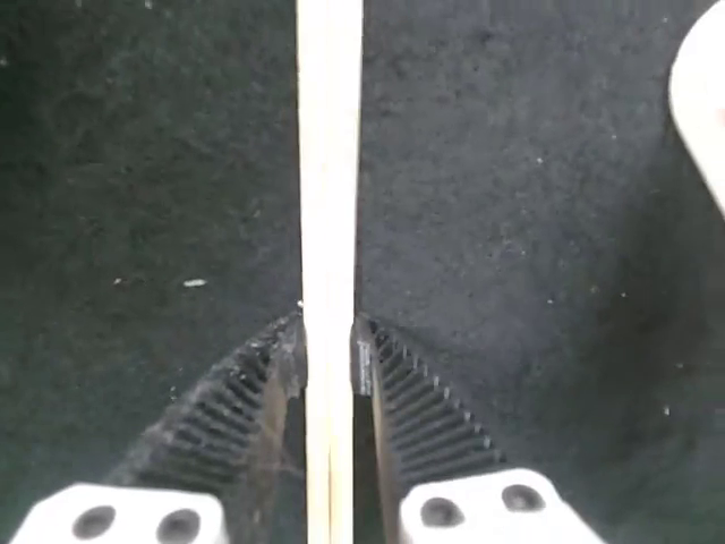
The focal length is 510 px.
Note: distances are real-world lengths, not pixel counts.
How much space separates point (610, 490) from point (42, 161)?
0.166 metres

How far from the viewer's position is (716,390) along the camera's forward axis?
0.133 metres

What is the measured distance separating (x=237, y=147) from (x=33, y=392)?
0.269ft

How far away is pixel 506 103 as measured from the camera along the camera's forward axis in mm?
117

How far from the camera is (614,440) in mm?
136

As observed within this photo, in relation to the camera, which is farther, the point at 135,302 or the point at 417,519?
the point at 135,302

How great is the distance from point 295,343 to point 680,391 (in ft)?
0.329

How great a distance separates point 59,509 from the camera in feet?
0.237

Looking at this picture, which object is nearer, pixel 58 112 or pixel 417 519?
pixel 417 519

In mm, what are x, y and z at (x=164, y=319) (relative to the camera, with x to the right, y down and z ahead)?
(-48, 14, 128)

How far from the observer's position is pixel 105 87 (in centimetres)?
11.6

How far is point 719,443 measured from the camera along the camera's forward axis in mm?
137

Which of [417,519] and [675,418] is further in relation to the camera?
[675,418]

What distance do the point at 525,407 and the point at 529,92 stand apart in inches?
3.06

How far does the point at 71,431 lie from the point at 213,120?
3.46 inches

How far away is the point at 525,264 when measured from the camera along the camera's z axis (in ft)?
0.412

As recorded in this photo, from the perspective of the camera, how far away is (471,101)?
0.117 m

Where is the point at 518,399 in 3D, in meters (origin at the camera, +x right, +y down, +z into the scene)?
(0.042, 0.035, 0.133)

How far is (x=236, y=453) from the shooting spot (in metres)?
0.088

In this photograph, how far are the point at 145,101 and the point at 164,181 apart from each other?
0.060ft

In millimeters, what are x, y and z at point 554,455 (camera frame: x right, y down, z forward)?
(52, 50, 137)
